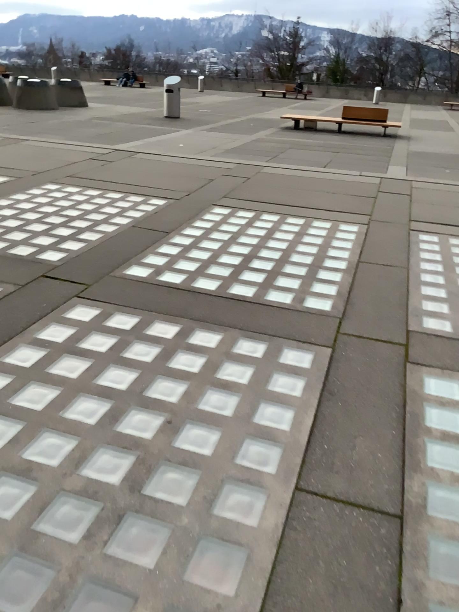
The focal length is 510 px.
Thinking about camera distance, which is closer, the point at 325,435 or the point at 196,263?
the point at 325,435

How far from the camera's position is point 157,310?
127 inches

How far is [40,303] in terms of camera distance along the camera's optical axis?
3250 millimetres

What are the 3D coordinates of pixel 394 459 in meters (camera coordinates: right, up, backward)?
(0.68, -0.66, -2.10)

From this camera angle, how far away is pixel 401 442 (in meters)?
2.20

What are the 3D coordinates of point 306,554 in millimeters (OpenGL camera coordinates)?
(253, -836, -1669)

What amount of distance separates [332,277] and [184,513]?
246 cm

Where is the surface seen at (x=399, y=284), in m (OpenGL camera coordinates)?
(1.28, 0.11, -3.81)

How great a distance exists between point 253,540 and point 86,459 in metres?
0.74

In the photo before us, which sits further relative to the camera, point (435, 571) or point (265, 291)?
point (265, 291)

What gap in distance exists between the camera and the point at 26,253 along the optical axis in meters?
4.05

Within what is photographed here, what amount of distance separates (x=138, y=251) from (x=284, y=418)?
2293 mm

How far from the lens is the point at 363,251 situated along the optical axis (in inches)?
173

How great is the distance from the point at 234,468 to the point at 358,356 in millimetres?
1153

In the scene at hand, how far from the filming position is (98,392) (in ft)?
7.99

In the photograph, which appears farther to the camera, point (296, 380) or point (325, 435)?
point (296, 380)

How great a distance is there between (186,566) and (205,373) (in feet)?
3.72

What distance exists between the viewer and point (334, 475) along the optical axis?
1994 millimetres

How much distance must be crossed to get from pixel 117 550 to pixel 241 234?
3340 millimetres

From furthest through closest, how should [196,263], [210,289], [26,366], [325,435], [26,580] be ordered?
[196,263], [210,289], [26,366], [325,435], [26,580]

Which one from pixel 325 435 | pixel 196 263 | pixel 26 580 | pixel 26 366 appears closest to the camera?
pixel 26 580

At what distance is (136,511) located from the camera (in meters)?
1.81

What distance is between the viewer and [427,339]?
3.03 m
